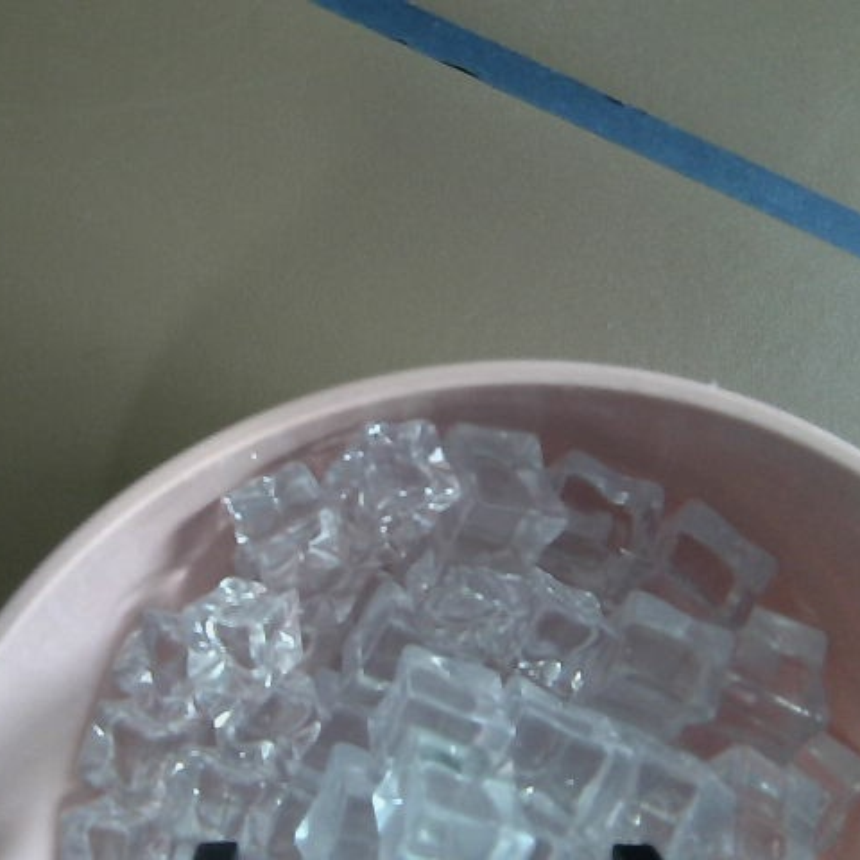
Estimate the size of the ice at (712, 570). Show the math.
True size ≈ 2.5 cm
Edges: (657, 535), (755, 598)
Size in pixels = √((755 - 657)² + (598 - 535)²) = 117 px
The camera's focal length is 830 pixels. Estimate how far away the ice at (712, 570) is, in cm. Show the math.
Depth = focal length × true size / size in pixels = 830 × 2.5 / 117 = 17.7 cm
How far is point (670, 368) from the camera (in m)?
0.22
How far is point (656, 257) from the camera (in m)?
0.22
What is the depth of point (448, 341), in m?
0.22
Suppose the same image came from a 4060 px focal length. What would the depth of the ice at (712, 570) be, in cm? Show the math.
Depth = focal length × true size / size in pixels = 4060 × 2.5 / 117 = 86.8 cm
